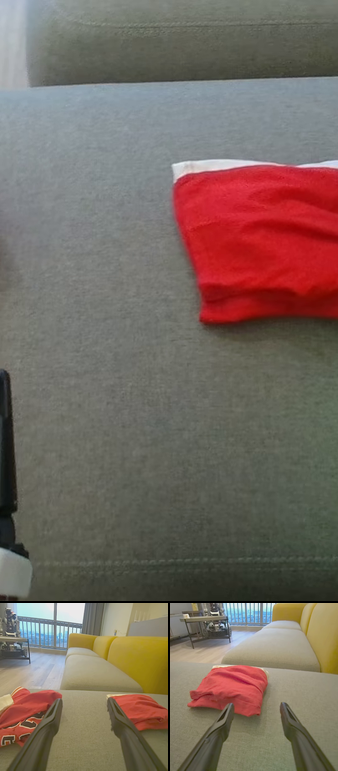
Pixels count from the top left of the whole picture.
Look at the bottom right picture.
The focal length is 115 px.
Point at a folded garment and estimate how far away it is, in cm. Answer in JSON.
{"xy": [232, 687], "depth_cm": 21.8}
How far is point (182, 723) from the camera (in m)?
0.225
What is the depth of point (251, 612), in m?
3.524
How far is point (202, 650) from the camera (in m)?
1.978
